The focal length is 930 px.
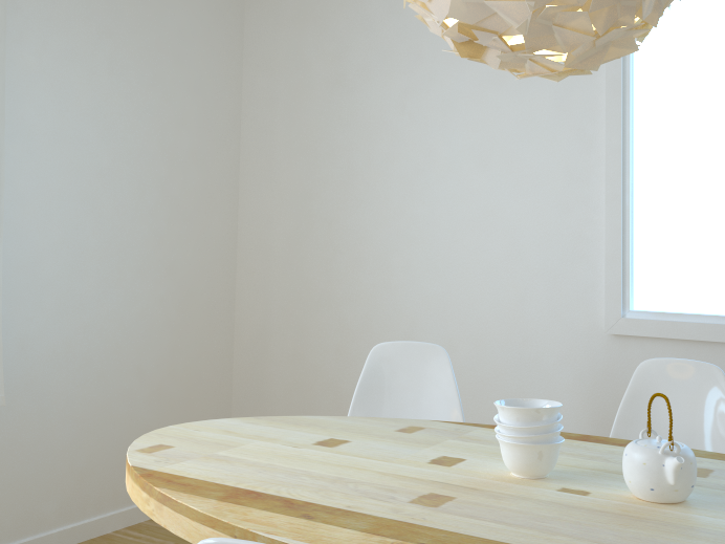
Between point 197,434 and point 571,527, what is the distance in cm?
110

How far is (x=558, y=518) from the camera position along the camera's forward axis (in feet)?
5.88

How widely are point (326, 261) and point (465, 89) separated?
104cm

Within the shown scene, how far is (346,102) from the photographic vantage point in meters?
4.25

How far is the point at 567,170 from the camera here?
3677 millimetres

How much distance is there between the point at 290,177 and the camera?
4433 mm

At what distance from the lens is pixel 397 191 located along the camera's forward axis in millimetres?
4110

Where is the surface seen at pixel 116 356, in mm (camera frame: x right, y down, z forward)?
(-1037, 353, 4005)

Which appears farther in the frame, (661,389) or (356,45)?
(356,45)

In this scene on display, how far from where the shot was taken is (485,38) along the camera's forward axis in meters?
1.79

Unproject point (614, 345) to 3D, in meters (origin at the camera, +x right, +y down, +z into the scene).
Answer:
(0.97, 0.28, 3.60)

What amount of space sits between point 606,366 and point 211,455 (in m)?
1.89

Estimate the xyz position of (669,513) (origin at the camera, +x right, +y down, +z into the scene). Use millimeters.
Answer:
(593, 461, 1835)

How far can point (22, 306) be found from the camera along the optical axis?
3.60 metres

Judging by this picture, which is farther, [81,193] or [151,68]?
[151,68]

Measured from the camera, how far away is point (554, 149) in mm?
3703

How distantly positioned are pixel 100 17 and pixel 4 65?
568mm

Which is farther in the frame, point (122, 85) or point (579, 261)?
point (122, 85)

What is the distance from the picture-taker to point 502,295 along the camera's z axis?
3.85 metres

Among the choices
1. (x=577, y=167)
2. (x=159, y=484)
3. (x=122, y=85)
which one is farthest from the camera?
(x=122, y=85)

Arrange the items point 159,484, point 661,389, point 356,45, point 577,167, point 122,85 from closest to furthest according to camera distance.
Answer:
point 159,484
point 661,389
point 577,167
point 122,85
point 356,45

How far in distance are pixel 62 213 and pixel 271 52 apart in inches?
53.5

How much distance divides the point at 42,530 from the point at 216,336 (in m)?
1.17
